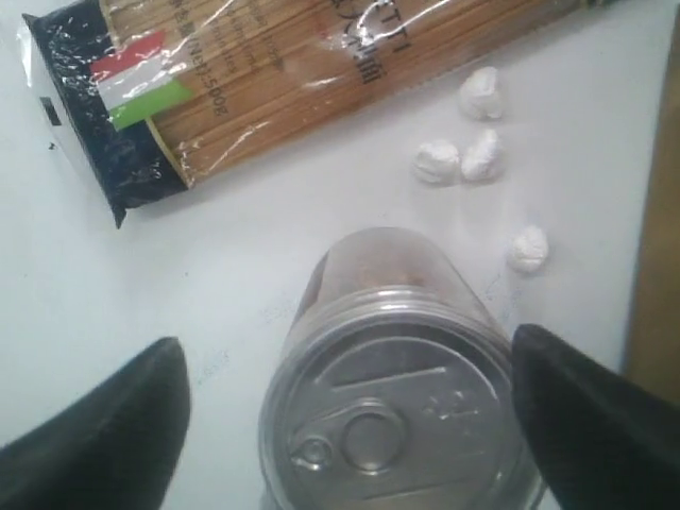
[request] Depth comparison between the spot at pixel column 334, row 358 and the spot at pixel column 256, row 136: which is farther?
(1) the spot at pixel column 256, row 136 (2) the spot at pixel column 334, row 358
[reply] (1)
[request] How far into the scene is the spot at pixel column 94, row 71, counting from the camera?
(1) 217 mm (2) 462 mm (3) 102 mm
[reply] (1)
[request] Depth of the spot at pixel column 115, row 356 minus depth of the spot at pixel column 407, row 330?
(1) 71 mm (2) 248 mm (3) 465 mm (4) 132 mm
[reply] (4)
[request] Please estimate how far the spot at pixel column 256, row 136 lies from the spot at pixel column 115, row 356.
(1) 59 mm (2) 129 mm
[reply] (2)
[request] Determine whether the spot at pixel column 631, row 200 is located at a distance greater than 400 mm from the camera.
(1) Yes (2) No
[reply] (2)
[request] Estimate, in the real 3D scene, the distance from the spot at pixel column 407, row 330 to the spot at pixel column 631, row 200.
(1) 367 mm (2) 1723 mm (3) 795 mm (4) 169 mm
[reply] (4)
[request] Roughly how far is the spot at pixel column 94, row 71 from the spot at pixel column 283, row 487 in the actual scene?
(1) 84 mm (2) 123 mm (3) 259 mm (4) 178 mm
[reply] (4)
